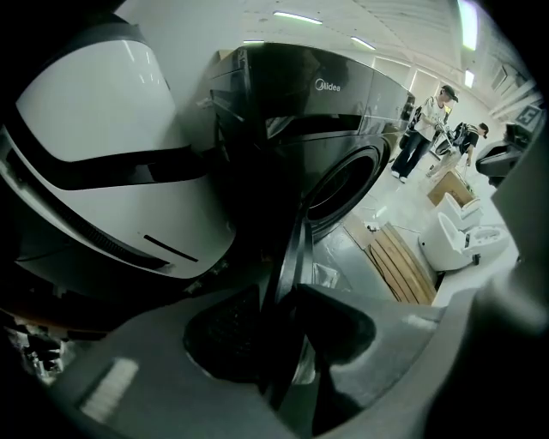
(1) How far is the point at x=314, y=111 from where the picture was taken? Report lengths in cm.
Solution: Depth: 14.7 cm.
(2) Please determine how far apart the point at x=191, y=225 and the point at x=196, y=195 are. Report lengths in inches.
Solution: Around 3.6 in, point to point.
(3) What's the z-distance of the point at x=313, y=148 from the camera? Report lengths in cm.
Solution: I'd say 20.6 cm.
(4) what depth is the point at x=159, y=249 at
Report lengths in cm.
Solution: Maybe 29.4 cm.
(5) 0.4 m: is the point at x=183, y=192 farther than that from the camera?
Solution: no
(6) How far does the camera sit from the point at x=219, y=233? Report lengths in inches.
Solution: Approximately 19.1 in.
